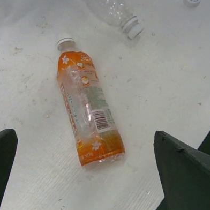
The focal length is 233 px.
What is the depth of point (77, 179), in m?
0.360
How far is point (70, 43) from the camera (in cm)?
37.9
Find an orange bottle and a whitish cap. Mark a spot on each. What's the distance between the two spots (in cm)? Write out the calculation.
Orange bottle: at (89, 114), depth ≈ 32.6 cm
Whitish cap: at (133, 26), depth ≈ 40.4 cm
Gap in the image plane ≈ 16.9 cm
Depth gap = 40.4 - 32.6 = 7.8 cm
Distance = sqrt(gap in the image plane^2 + depth gap^2) = sqrt(16.9^2 + 7.8^2) = 18.6 cm
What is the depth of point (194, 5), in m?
0.437
